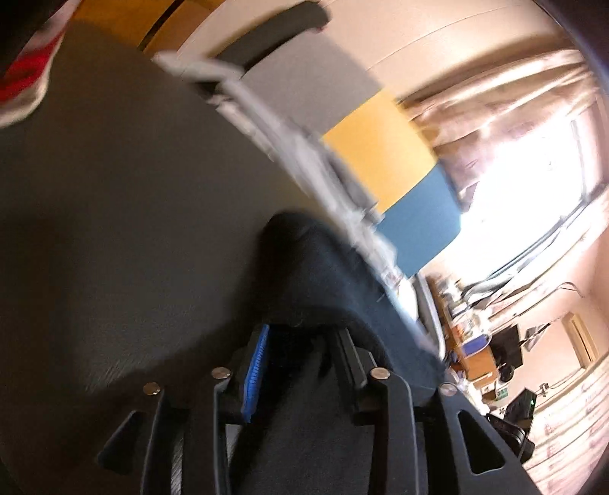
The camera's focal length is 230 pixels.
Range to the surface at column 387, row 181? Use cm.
83.8
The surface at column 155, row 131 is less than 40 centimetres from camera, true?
Yes.
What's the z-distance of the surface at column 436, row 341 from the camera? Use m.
0.749
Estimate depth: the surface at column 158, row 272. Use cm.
10.4
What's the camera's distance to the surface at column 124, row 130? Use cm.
12.6
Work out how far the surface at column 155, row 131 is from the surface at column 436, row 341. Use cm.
96.9
